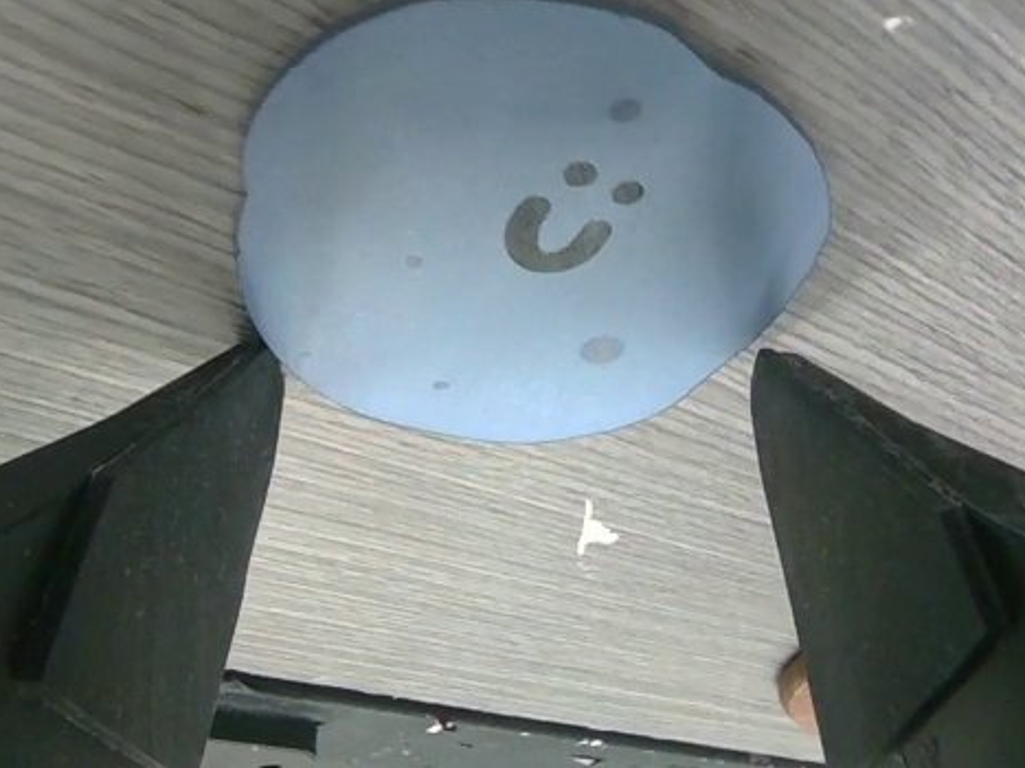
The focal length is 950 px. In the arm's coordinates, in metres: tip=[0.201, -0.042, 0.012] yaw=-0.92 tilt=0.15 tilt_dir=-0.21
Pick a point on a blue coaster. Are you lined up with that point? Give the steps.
Blue coaster: at (534, 220)
Spot straight below the gripper: (510, 362)
Gap right in the picture ≈ 0.003 m
Gap up in the picture ≈ 0.033 m
Picture right, in the arm's axes = (cos(yaw), sin(yaw)) = (cos(-0.92), sin(-0.92)) = (0.606, -0.796)
Picture up, in the arm's axes = (-sin(yaw), cos(yaw)) = (0.796, 0.606)
Move = gap right × picture right + gap up × picture up = 0.003 × (0.606, -0.796) + 0.033 × (0.796, 0.606) = (0.028, 0.018) m
Goal = tip + move = (0.201, -0.042) + (0.028, 0.018) = (0.229, -0.024) m
Distance to move = √(0.028² + 0.018²) = 0.033 m
Lined up (within 0.02 m)? 0.033 ≥ 0.02, so no
